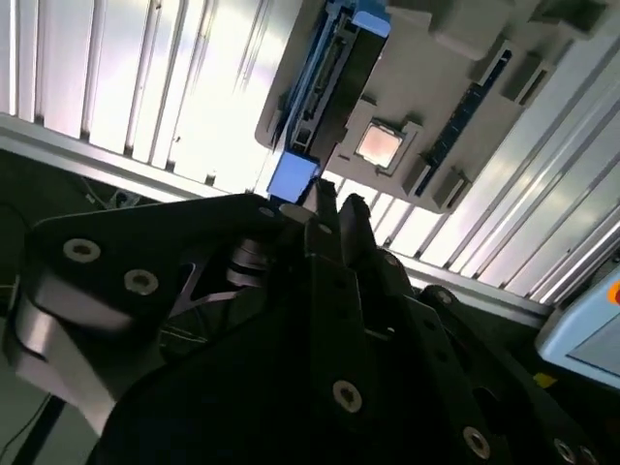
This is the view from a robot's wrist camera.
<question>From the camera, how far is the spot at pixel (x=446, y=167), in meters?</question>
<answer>0.367 meters</answer>
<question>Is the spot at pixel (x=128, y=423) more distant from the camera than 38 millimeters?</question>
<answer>yes</answer>
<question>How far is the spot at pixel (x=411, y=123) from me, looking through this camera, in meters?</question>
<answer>0.333 meters</answer>
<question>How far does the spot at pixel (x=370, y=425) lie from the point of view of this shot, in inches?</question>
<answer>2.5 inches</answer>
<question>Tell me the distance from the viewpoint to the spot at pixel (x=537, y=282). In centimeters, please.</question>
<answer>45.6 centimeters</answer>
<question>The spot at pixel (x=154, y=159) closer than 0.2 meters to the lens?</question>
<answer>no</answer>
